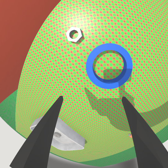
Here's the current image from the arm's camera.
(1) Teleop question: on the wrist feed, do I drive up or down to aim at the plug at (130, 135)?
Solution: Down.
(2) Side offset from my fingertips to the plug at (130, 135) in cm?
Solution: 18.0 cm to the right.
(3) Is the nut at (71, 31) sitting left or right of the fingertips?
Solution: Left.
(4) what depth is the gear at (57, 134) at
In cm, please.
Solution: 32.8 cm.
